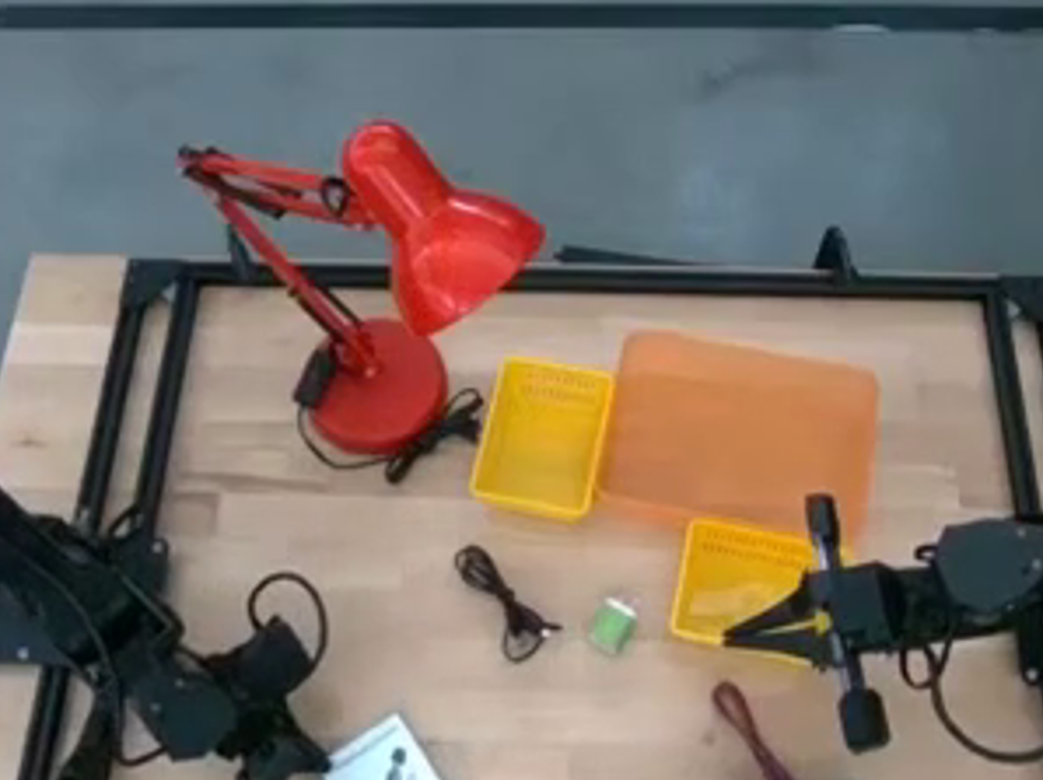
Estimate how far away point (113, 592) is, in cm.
84.3
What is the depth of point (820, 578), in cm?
81.5
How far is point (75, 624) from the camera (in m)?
0.831
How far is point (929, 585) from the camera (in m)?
0.791
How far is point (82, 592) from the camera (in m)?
0.828
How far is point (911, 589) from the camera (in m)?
0.792
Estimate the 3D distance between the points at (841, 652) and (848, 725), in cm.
6.0
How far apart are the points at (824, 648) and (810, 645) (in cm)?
1.4
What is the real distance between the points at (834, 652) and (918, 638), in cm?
6.0
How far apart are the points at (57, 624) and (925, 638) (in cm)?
63.3
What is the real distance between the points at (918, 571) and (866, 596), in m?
0.079
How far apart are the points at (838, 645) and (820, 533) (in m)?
0.083
